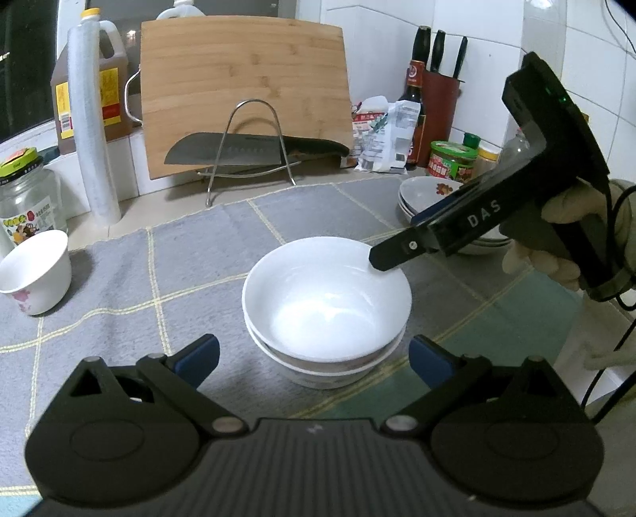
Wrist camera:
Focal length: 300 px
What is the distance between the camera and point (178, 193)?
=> 44 centimeters.
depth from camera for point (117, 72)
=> 30 centimeters.
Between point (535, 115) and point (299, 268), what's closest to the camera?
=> Point (535, 115).
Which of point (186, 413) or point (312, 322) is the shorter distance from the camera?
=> Point (186, 413).
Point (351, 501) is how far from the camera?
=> 4 centimeters.
